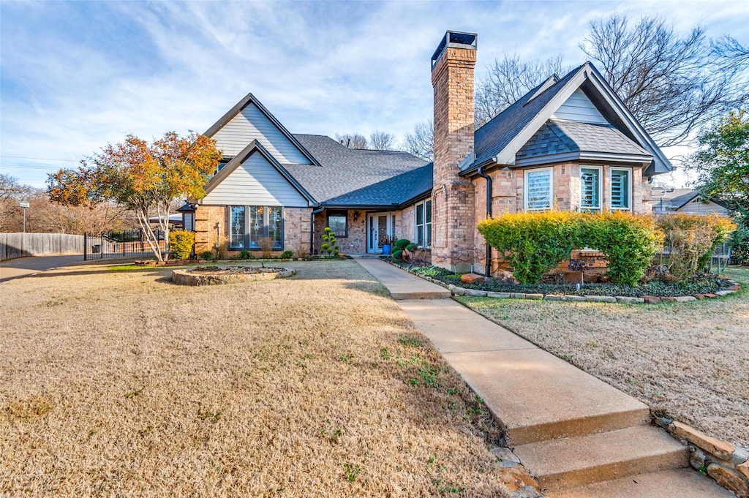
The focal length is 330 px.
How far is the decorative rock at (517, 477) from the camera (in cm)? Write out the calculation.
Opposite edges: (503, 483), (537, 483)
Actual size ≈ 20.1 cm
Size in pixels = 537 - 503 = 34 px
Distance from the camera = focal length * actual size / size in pixels = 330 * 20.1 / 34 = 195.1 cm
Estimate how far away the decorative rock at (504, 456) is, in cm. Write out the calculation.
Opposite edges: (491, 450), (520, 462)
Actual size ≈ 21.1 cm
Size in pixels = sqrt((520 - 491)^2 + (462 - 450)^2) = 31 px
Distance from the camera = focal length * actual size / size in pixels = 330 * 21.1 / 31 = 224.6 cm
